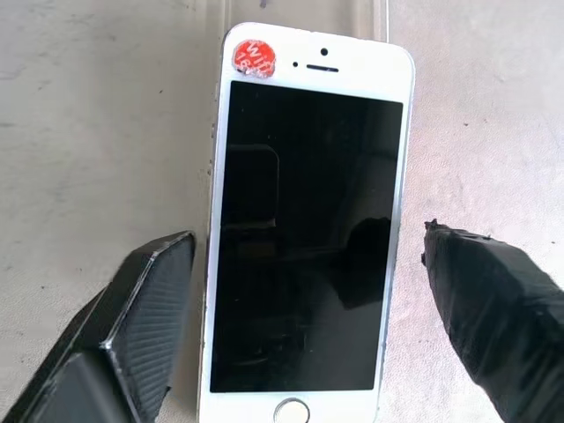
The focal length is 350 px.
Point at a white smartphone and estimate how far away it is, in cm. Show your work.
Pixel: (315, 105)
Endpoints: (211, 221), (396, 238)
Apparent size = √((396 - 211)² + (238 - 221)²) = 186 px
Physical size ≈ 5.4 cm
Distance = focal length · physical size / apparent size = 350 · 5.4 / 186 = 10.2 cm
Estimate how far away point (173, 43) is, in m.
0.107
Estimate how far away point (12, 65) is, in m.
0.099
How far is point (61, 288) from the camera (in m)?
0.097
